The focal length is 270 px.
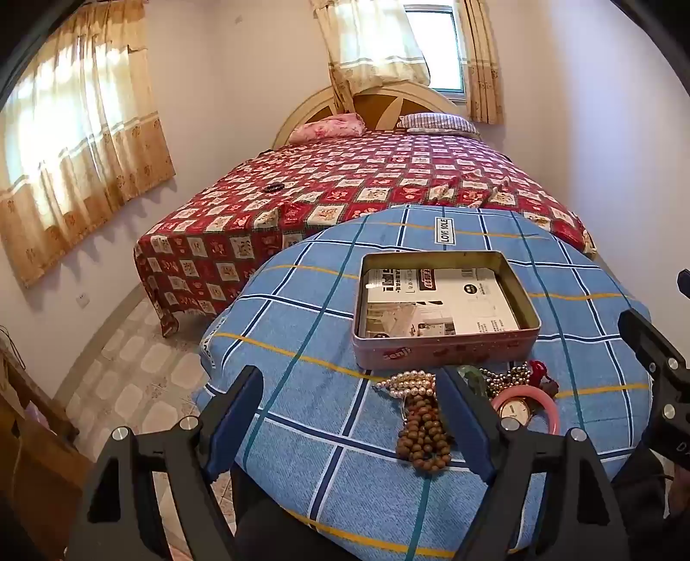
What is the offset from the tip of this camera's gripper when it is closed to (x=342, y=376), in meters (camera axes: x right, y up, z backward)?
(-0.005, -0.047, -0.135)

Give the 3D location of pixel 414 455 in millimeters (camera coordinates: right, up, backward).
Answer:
(52, -122, -174)

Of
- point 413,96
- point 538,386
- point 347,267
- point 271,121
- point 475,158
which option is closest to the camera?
point 538,386

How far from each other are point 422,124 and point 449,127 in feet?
0.687

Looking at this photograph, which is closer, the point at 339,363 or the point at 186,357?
the point at 339,363

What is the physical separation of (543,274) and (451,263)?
0.162 m

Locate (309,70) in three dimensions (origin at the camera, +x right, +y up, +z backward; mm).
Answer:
(-352, 2086, -1755)

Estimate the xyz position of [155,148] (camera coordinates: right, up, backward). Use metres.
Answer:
(-1.481, 1.149, -1.402)

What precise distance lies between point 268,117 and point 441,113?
1.644m

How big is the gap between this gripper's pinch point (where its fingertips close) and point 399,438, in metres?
0.115

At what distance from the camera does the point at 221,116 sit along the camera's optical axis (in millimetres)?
2033

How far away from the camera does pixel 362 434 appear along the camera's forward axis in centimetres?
21.1

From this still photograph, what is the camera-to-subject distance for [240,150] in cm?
239.4

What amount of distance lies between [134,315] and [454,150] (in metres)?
2.277

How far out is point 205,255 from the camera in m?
0.783

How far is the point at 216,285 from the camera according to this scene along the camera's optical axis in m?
0.870

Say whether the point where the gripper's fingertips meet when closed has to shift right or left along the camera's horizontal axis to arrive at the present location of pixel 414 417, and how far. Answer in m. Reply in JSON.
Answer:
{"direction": "right", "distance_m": 0.057}

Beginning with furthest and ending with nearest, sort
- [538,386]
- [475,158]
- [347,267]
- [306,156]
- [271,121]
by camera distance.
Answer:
[271,121] → [306,156] → [475,158] → [347,267] → [538,386]

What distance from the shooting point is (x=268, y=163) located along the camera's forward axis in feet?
4.647

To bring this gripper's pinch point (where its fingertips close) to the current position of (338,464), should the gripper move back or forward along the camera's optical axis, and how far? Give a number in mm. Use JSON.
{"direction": "forward", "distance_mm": 56}

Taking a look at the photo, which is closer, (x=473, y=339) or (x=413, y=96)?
(x=473, y=339)

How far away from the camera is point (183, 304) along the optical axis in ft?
3.361

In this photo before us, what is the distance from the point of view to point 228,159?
230.9 centimetres

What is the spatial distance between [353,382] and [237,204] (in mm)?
790

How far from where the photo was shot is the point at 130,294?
4.834 ft

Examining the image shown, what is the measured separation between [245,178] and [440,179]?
3.179ft

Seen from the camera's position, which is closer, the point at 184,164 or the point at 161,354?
the point at 161,354
